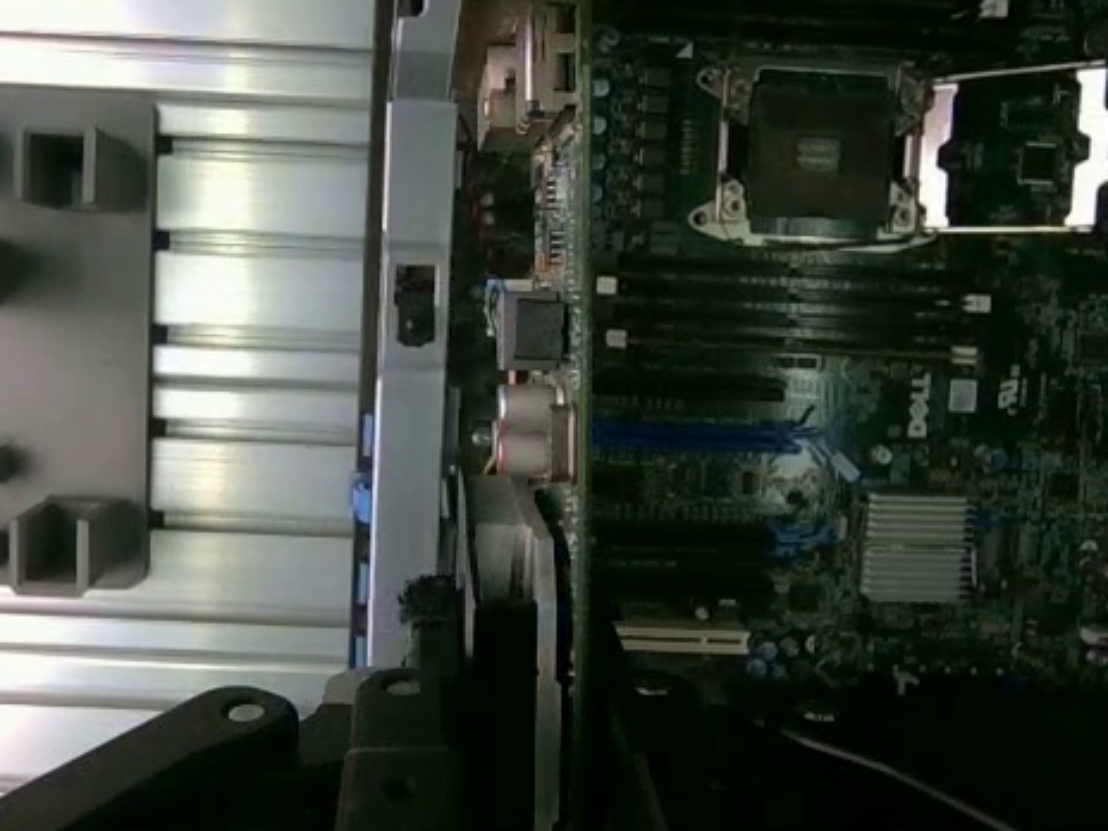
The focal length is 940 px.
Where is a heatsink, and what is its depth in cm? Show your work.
Pixel: (918, 536)
Opposite edges: (863, 548), (970, 548)
Apparent size = 970 - 863 = 107 px
Actual size ≈ 4.5 cm
Distance from the camera = focal length * actual size / apparent size = 940 * 4.5 / 107 = 39.5 cm
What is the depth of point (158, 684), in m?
0.405
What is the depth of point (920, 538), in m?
0.382
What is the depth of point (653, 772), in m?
0.091
